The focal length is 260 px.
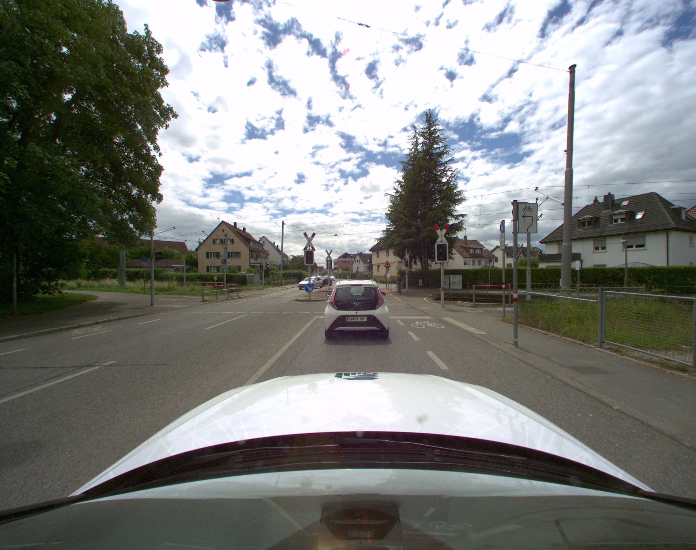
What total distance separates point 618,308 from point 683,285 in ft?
68.5

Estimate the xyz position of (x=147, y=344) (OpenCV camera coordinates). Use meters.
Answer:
(-4.86, 1.66, 6.15)

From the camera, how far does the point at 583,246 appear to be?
3208cm

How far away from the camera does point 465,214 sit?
26.3m

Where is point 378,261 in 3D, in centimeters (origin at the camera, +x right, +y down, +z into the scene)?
(551, -241, 5570)

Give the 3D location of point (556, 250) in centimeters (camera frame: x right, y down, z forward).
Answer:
(2723, -300, 3488)

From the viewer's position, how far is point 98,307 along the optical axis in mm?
12569

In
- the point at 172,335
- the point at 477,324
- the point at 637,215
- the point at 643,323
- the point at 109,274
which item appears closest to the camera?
the point at 643,323

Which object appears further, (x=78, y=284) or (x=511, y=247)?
(x=511, y=247)

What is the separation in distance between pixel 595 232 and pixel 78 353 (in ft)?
142

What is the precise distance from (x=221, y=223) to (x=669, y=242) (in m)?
65.0

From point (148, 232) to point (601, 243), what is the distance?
44.2 metres

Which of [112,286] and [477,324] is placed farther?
[112,286]

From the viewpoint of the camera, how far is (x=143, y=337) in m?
6.91

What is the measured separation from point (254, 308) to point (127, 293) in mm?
16495

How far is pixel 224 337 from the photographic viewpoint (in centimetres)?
678

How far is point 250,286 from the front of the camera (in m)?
32.6

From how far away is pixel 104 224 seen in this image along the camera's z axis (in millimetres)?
10146

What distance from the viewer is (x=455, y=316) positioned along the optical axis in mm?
9626

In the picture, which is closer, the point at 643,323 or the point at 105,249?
the point at 643,323

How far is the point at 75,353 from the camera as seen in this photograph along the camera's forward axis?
550cm

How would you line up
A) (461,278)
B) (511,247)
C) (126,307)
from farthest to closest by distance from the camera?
(511,247)
(461,278)
(126,307)

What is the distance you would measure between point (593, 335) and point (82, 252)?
23963 mm
